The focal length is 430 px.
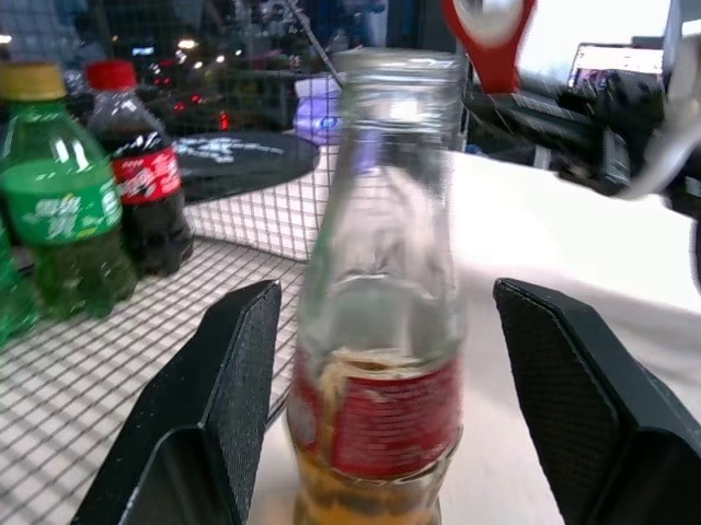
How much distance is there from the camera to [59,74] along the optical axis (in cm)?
23.8

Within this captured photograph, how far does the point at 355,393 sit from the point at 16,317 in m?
0.256

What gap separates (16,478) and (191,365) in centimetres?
19.2

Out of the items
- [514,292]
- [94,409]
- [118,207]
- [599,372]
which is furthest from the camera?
[118,207]

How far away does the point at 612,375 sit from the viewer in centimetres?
6.3

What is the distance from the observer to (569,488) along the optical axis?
7.0 cm

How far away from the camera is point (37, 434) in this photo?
0.686 ft

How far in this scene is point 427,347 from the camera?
0.339 ft

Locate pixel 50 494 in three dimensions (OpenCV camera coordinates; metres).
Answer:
(-0.129, 0.100, 0.182)

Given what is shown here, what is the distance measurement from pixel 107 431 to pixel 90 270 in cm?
11.2

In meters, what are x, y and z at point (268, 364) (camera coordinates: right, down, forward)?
(-0.019, 0.023, 0.099)

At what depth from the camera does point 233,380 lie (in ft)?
0.220

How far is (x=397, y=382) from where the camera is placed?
0.337 ft

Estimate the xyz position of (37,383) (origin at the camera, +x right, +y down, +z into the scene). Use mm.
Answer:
(-178, 69, 240)

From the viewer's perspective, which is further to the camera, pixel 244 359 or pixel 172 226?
pixel 172 226

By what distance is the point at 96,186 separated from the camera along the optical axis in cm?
26.1

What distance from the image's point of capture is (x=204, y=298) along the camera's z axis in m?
0.324

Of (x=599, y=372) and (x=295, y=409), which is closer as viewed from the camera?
(x=599, y=372)

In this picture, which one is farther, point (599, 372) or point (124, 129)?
point (124, 129)

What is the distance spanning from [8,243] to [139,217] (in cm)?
8.3

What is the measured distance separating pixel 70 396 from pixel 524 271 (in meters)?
0.330

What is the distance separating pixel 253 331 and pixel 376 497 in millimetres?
64

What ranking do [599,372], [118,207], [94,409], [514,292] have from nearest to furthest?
[599,372] → [514,292] → [94,409] → [118,207]
